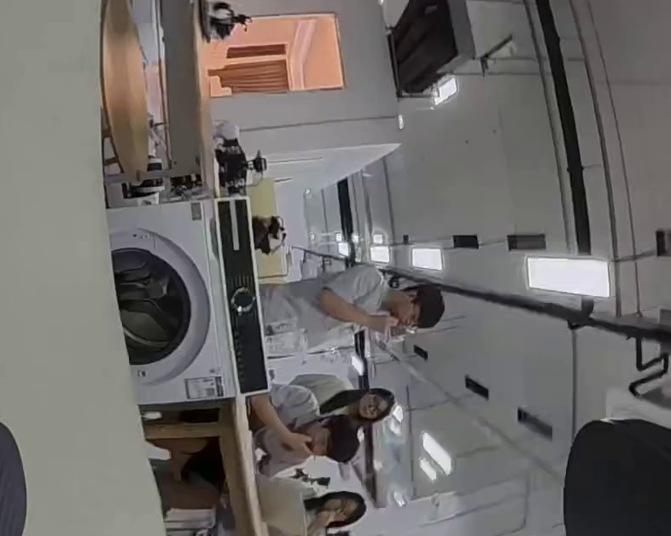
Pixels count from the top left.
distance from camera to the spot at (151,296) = 1.35 m.
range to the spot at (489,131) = 7.98 m.
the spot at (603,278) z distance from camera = 3.43 m.
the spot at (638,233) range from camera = 5.09 m.
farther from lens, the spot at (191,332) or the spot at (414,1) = The spot at (414,1).
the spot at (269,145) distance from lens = 6.18 m.
